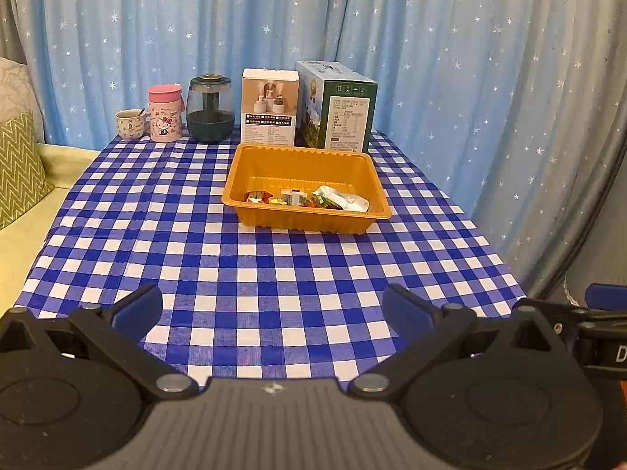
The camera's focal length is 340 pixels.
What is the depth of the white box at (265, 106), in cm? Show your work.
Physical size: about 13.2 cm
Opposite edges: (241, 105), (296, 108)
Size in pixels = sqrt((296 - 241)^2 + (108 - 105)^2) = 55 px
Distance = focal length * physical size / size in pixels = 340 * 13.2 / 55 = 81.6 cm
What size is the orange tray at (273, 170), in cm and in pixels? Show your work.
Physical size: about 27.4 cm
Opposite edges: (225, 183), (384, 195)
Size in pixels = sqrt((384 - 225)^2 + (195 - 183)^2) = 159 px
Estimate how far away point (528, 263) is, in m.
1.112
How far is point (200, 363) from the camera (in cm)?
35.4
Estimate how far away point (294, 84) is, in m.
0.750
